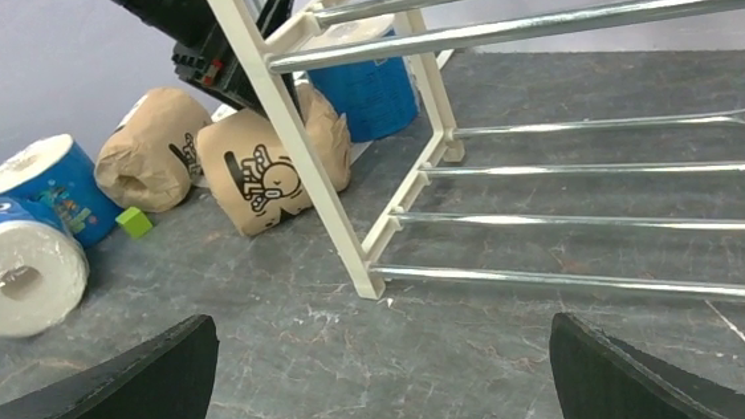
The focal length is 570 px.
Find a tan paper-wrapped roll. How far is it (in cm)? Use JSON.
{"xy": [146, 169], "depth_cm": 61.2}
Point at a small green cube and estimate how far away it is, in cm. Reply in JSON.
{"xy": [131, 219], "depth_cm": 62.5}
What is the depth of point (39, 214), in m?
0.568
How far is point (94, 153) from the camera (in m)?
0.805
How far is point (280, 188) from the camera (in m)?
0.520
